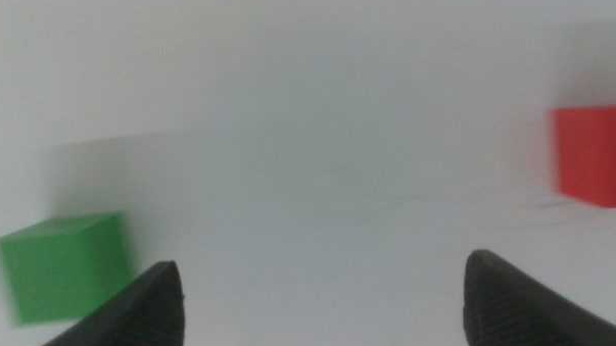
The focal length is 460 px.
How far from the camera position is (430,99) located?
27.8 centimetres

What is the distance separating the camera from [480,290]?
107mm

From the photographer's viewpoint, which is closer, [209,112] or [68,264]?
[68,264]

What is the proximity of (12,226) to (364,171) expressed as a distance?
0.754 feet

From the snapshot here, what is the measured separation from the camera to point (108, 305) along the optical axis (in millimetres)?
94

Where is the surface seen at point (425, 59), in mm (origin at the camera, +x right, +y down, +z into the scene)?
(70, -68, 275)

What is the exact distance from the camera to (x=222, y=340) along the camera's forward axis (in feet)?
1.00

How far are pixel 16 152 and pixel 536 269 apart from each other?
1.100 feet

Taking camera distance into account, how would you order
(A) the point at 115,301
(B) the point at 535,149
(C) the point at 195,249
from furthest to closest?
(C) the point at 195,249 → (B) the point at 535,149 → (A) the point at 115,301

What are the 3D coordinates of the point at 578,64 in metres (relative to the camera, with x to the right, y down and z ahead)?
(0.158, -0.063, 0.269)

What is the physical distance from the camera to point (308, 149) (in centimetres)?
28.7

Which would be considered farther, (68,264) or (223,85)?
(223,85)

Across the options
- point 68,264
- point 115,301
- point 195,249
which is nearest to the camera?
point 115,301

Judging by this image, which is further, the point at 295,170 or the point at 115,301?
the point at 295,170

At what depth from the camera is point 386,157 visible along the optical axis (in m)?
0.28

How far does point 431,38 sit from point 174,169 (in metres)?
0.18

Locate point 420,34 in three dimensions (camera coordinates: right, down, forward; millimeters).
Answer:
(67, -82, 274)

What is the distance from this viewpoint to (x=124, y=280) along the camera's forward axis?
0.930 feet

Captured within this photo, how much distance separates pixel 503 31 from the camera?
27.0cm

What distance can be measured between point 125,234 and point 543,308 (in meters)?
0.27

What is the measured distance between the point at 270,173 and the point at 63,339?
0.694ft

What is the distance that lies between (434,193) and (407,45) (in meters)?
0.09

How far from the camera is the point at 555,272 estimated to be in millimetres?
283
